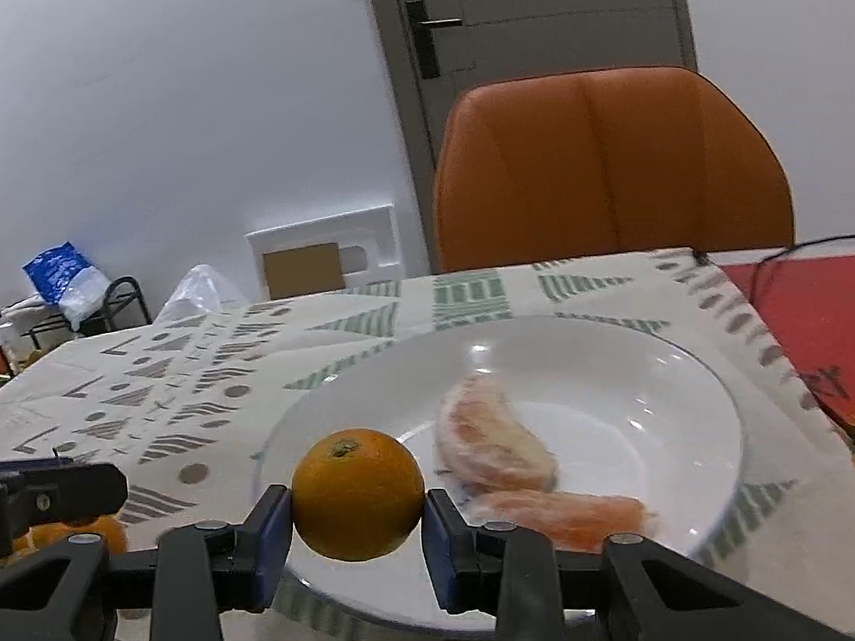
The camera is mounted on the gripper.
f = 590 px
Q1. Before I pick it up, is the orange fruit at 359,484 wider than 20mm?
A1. Yes.

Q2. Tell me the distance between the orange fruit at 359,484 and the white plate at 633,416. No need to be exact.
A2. ~178mm.

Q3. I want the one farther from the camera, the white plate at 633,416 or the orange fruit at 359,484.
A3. The white plate.

